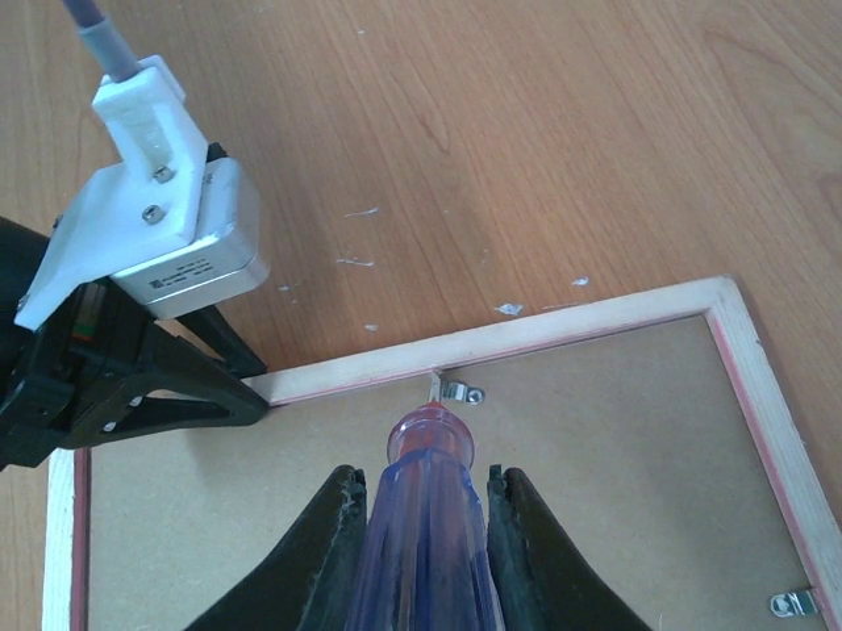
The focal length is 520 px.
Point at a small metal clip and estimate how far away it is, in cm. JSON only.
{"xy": [791, 604], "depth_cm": 20.0}
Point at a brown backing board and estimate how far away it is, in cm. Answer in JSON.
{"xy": [624, 426], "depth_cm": 22.7}
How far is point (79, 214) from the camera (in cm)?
16.3
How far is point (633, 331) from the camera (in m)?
0.240
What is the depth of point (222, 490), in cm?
24.6
